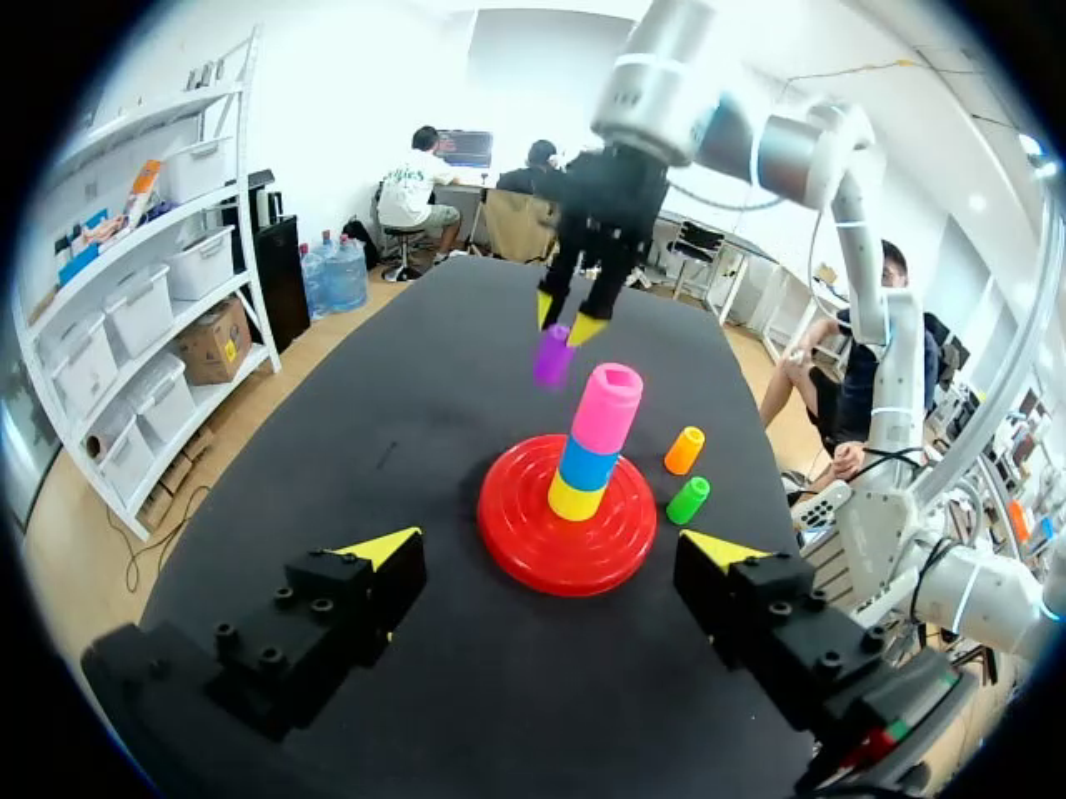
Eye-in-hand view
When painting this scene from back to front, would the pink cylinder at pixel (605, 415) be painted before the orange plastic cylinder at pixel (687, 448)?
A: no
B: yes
A
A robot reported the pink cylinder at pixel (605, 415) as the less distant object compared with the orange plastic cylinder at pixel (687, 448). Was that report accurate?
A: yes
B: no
A
